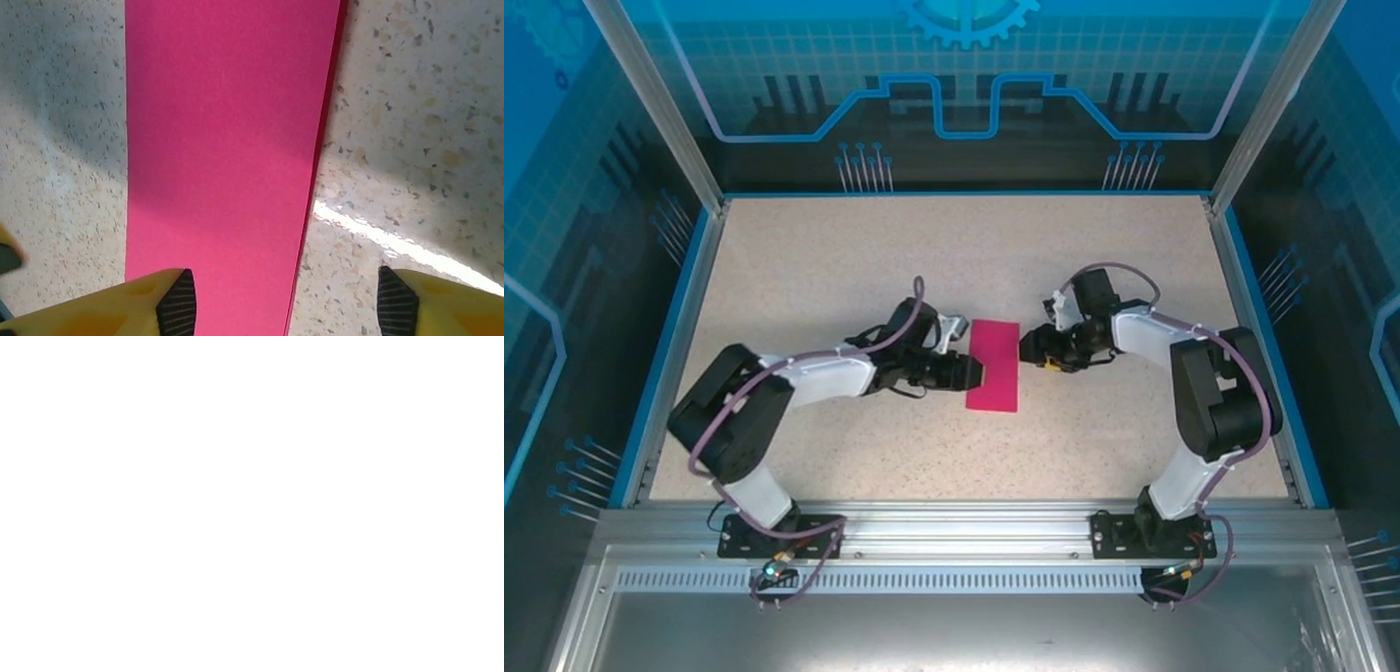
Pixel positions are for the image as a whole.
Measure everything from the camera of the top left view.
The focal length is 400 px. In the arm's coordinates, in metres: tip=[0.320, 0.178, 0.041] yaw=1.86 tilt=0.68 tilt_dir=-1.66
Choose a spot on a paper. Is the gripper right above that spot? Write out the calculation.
Paper: at (231, 96)
Where the gripper would land: (355, 234)
Offset right in the image ~ -0.049 m
Offset up in the image ~ 0.040 m
Image right, in the arm's axes = (cos(yaw), sin(yaw)) = (cos(1.86), sin(1.86)) = (-0.285, 0.958)
Image up, in the arm's axes = (-sin(yaw), cos(yaw)) = (-0.958, -0.285)
Move = offset right * image right + offset up * image up = -0.049 * (-0.285, 0.958) + 0.040 * (-0.958, -0.285) = (-0.024, -0.058) m
New position = tip + move = (0.320, 0.178) + (-0.024, -0.058) = (0.296, 0.120) m
Distance to move = sqrt((-0.024)**2 + (-0.058)**2) = 0.063 m
Lined up (within 0.02 m)? 0.063 >= 0.02, so no
